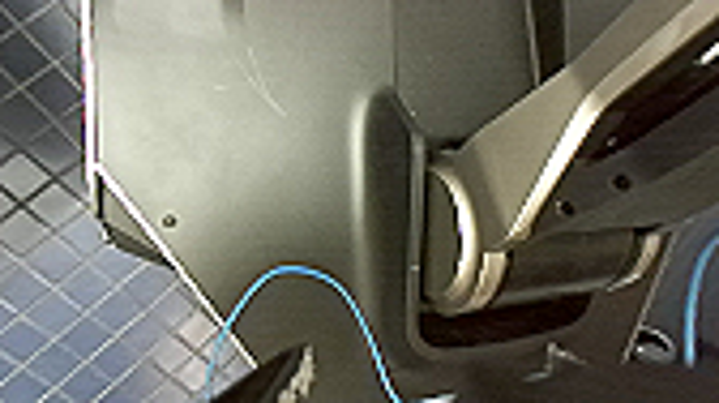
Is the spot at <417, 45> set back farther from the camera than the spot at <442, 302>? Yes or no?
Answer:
yes
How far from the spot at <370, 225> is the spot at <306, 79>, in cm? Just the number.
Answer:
12.4
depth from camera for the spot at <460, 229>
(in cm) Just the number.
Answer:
25.4
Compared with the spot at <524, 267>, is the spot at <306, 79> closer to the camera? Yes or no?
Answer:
no
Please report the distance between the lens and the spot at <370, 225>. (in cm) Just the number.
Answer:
30.9
